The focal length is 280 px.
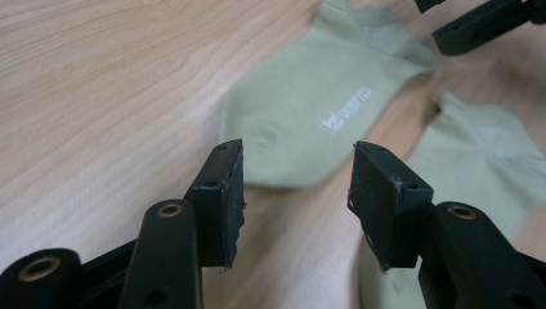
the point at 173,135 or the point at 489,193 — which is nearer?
the point at 173,135

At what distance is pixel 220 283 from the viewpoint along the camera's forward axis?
123mm

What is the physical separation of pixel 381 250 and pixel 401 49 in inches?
7.52

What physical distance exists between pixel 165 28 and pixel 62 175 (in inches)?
4.23

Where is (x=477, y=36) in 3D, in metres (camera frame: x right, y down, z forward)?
(0.118, -0.069, 0.161)

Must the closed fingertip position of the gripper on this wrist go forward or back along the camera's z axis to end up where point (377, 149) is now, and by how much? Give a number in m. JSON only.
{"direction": "back", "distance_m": 0.020}

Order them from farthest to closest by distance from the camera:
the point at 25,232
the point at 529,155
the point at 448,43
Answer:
the point at 529,155 > the point at 448,43 > the point at 25,232

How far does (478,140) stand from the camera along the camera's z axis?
0.604 feet

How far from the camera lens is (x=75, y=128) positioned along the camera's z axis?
0.140 m

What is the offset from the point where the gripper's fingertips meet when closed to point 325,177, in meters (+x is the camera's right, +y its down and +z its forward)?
(0.020, 0.005, 0.044)

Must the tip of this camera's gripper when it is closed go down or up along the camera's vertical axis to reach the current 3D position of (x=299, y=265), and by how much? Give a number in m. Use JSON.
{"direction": "down", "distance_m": 0.046}

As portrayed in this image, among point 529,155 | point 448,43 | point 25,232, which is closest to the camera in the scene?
point 25,232

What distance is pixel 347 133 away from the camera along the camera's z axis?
174 millimetres

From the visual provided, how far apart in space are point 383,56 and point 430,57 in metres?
0.042

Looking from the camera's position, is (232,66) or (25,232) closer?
(25,232)

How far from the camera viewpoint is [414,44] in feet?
0.736

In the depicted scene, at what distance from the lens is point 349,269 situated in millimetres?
138

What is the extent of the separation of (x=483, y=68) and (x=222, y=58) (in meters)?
0.215

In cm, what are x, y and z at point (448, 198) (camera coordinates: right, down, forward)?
(10.4, 2.6, 16.5)

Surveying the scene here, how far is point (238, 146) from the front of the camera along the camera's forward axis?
10.0cm

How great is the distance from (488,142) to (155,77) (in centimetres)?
21.9

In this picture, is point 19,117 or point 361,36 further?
point 361,36

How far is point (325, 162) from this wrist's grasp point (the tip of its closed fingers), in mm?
52

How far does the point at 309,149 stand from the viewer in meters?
0.163

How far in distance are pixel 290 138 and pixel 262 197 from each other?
0.040 metres

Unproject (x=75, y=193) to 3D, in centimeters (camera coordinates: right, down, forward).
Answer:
(-9.0, 1.8, 12.7)

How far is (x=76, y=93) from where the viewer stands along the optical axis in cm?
14.8
